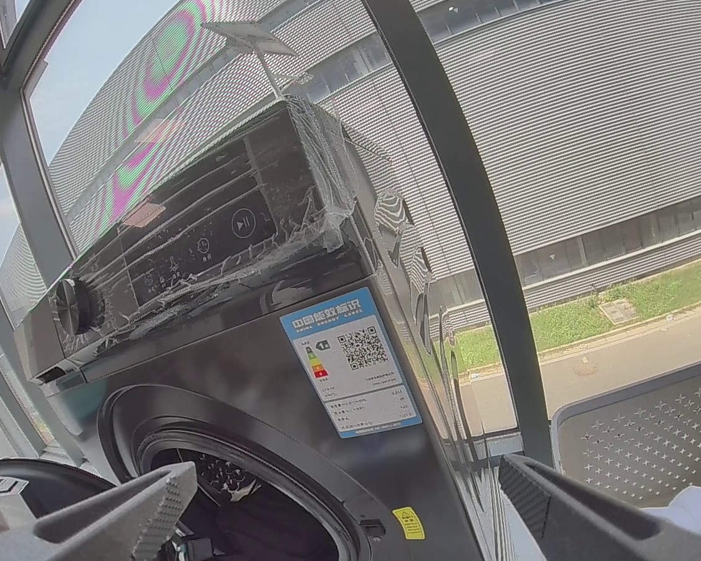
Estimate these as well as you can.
From the viewpoint of this photo, the surface at (211,203) is 0.21 metres away.
From the viewpoint of this photo, the surface at (396,355) is 0.22 metres away.
From the viewpoint of this photo, the surface at (474,511) is 0.27 metres away.
From the viewpoint of this photo, the surface at (162,233) is 0.23 metres away.
From the viewpoint of this photo, the surface at (85,425) is 0.37 metres away.
From the viewpoint of this photo, the surface at (82,402) is 0.35 metres away.
The picture puts the surface at (122,337) at a depth of 0.27 metres.
The distance of the surface at (85,425) from the surface at (162,233) is about 0.38 metres.
